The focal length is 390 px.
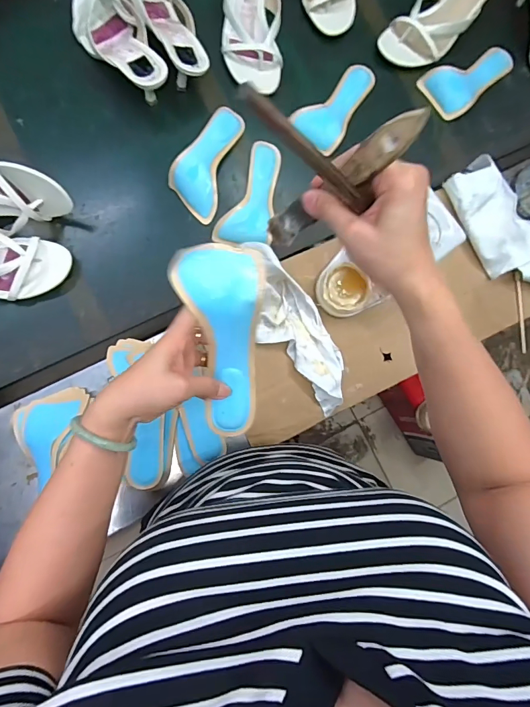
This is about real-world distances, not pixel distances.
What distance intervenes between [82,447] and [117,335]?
0.295m

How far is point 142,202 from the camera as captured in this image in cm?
63.2

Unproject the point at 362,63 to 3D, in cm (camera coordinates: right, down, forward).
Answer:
(17.5, -52.0, 70.2)

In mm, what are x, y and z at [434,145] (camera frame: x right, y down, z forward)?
(300, -369, 695)

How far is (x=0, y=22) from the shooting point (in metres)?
0.657

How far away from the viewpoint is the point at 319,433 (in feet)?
4.527

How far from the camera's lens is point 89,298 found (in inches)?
23.66

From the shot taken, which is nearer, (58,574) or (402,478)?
(58,574)

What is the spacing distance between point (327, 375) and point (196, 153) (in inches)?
15.66

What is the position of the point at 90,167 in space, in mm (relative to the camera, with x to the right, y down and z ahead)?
(-287, -306, 644)

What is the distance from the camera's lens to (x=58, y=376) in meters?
0.582

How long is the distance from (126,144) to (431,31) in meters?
0.571

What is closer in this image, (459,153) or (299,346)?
(299,346)

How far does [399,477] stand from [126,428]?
1.234m

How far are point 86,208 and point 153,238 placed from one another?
0.384ft

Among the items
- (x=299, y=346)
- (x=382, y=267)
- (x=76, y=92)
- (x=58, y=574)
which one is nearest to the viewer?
(x=382, y=267)

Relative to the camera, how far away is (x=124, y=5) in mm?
637

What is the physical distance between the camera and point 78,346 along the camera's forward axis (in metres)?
0.592

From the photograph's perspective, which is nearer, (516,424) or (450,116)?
(516,424)

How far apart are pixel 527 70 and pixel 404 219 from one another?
739 mm

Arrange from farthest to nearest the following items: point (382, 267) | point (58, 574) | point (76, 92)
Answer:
point (76, 92)
point (58, 574)
point (382, 267)

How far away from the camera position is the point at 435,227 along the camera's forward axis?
534 millimetres

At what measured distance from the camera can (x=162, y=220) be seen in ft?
2.069
